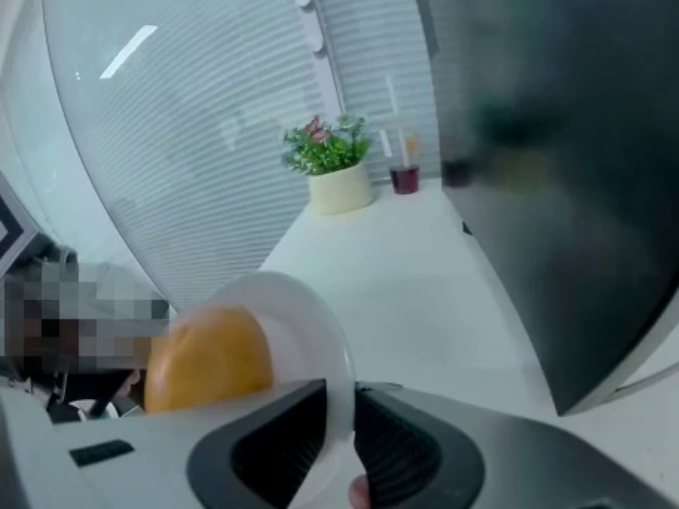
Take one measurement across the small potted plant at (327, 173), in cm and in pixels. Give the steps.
Actual size ≈ 16.2 cm
Edges: (325, 123), (330, 213)
Size in pixels = √((330 - 325)² + (213 - 123)²) = 90 px
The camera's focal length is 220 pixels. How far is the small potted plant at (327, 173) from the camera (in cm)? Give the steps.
Distance from the camera = focal length · actual size / size in pixels = 220 · 16.2 / 90 = 39.6 cm
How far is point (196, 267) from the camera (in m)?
0.838
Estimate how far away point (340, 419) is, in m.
0.097
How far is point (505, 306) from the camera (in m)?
0.166
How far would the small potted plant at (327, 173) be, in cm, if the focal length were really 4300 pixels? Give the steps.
Distance from the camera = focal length · actual size / size in pixels = 4300 · 16.2 / 90 = 774.0 cm
